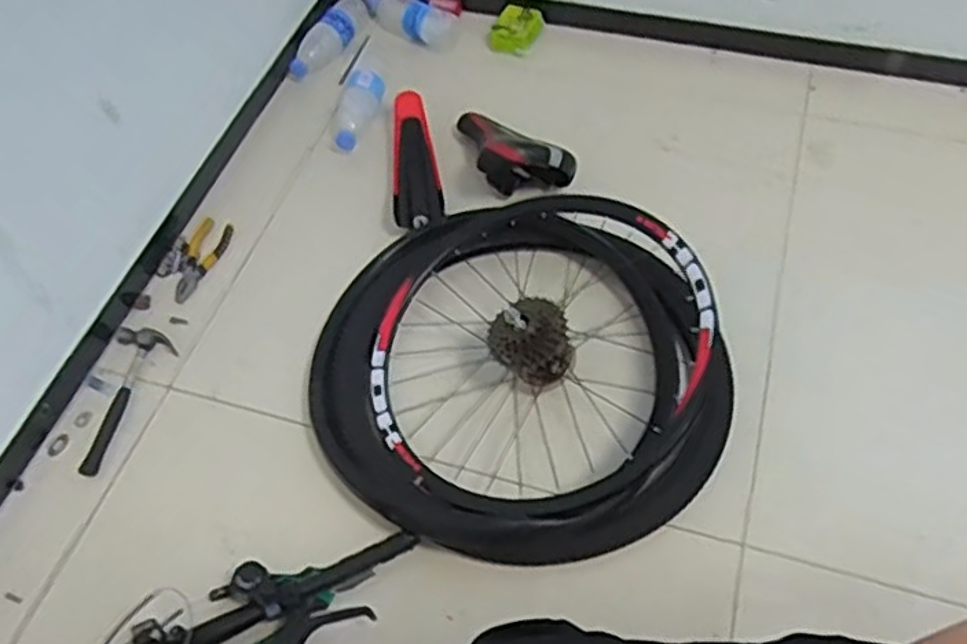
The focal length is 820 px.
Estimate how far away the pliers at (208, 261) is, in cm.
129.4
